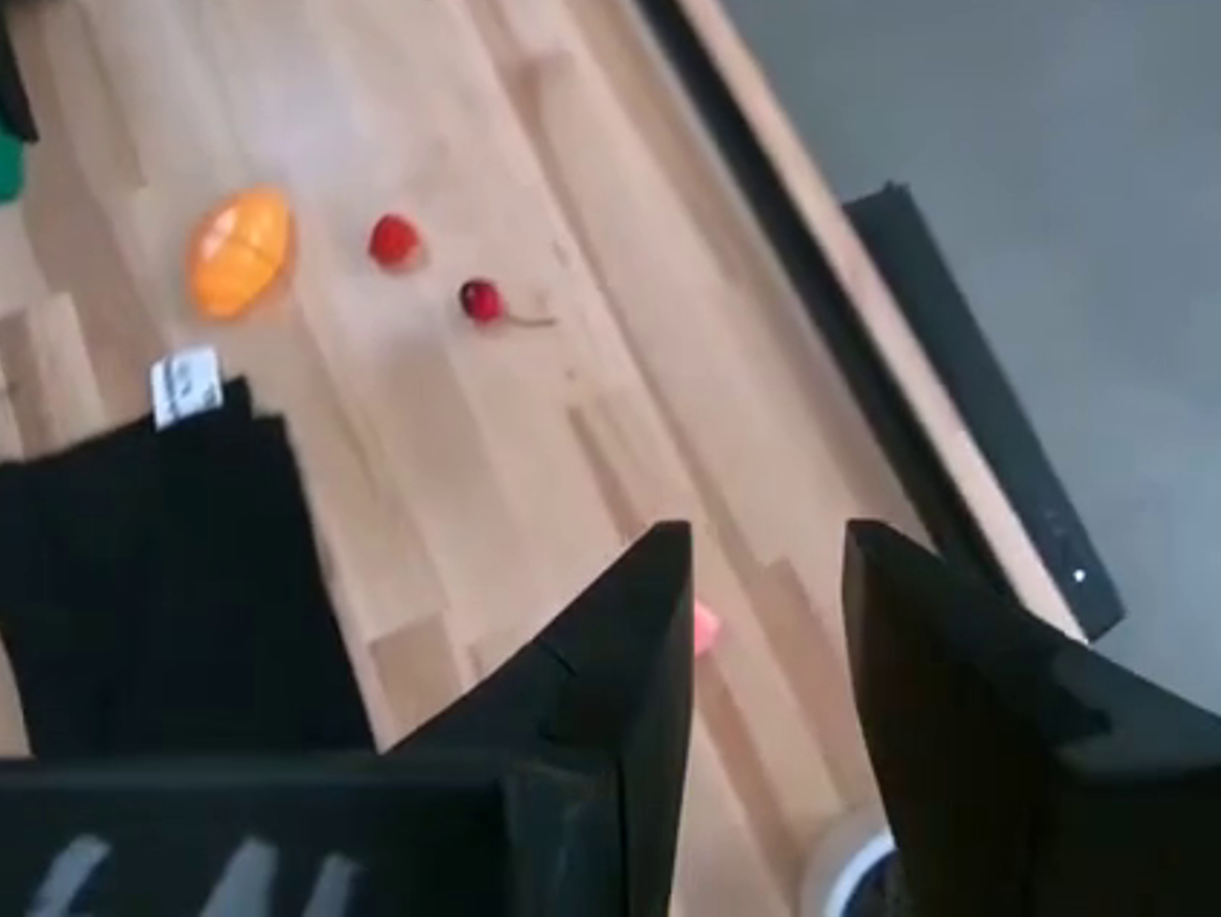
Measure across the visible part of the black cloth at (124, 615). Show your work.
Actual span ≈ 14.5 cm
Opposite edges: (7, 649), (316, 562)
Span in the image = sqrt((316 - 7)^2 + (649 - 562)^2) = 321 px
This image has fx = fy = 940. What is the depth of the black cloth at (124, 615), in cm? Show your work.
Depth = focal length * actual span / span in the image = 940 * 14.5 / 321 = 42.5 cm
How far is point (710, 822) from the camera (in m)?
0.43
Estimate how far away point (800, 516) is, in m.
0.48
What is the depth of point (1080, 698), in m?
0.07
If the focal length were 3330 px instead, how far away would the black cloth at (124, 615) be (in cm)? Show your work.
Depth = focal length * actual span / span in the image = 3330 * 14.5 / 321 = 150.4 cm
